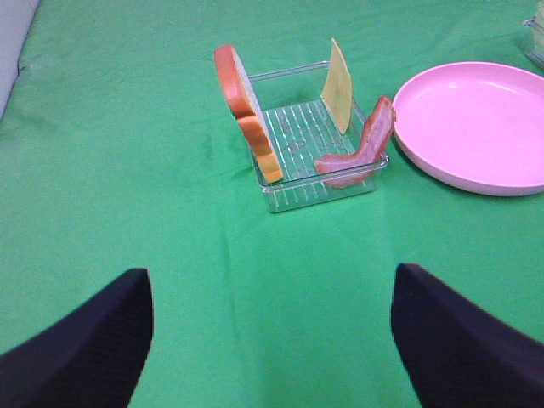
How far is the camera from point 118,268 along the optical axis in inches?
16.41

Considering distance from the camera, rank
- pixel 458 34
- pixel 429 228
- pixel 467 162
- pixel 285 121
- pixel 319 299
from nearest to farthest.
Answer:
pixel 319 299 → pixel 429 228 → pixel 467 162 → pixel 285 121 → pixel 458 34

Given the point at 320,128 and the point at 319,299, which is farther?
the point at 320,128

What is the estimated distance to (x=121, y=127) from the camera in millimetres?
560

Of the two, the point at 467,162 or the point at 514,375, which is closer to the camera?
the point at 514,375

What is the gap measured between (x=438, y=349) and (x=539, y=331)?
321 mm

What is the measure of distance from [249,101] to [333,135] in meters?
0.16

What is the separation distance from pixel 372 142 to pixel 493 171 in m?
0.13

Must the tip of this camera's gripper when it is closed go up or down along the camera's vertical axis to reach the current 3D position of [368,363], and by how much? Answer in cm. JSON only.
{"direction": "down", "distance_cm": 11.1}

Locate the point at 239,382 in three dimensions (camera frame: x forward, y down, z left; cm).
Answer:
(33.8, 15.7, 2.5)

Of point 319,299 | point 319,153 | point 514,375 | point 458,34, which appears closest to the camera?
point 514,375

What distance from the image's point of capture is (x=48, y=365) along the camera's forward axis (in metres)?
0.07

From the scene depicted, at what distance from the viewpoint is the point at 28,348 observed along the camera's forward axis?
78 millimetres

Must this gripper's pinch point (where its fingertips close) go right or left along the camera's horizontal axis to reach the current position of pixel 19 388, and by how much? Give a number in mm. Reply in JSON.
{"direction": "left", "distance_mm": 38}

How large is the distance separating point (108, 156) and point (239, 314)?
0.27 metres

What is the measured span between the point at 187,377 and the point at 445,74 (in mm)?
459

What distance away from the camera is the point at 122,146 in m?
0.53

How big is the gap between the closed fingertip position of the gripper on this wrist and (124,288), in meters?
0.04

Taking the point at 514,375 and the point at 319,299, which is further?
the point at 319,299

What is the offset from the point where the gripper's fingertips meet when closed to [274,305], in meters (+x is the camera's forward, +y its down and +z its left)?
(0.257, 0.076, -0.004)

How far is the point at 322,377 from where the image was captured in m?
0.34

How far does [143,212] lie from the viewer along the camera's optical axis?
46.2 centimetres

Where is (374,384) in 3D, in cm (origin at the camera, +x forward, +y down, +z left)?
(32.9, 15.5, -8.1)

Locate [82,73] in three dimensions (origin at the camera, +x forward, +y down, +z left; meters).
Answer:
(0.651, -0.172, 0.290)

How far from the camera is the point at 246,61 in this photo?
63.8 centimetres

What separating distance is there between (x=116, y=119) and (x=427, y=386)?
1.798 feet

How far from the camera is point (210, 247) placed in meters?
0.42
